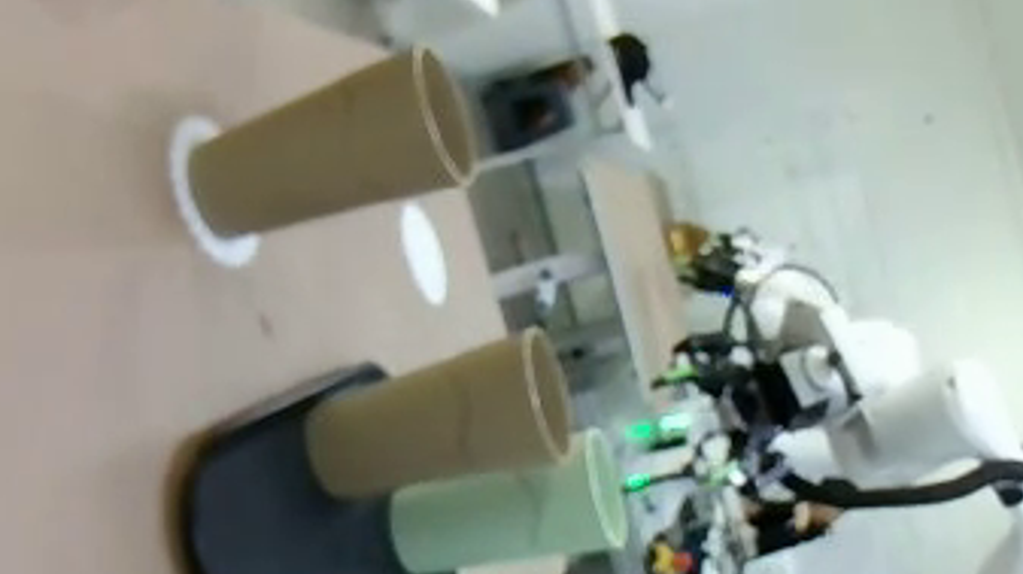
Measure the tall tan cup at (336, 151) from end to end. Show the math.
Real size ≈ 17.1 cm
Opposite edges: (196, 198), (464, 109)
Size in the image = √((464 - 196)² + (198 - 109)²) = 282 px
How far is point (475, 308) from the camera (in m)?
1.163
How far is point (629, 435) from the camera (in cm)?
284.7
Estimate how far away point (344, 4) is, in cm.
354.6
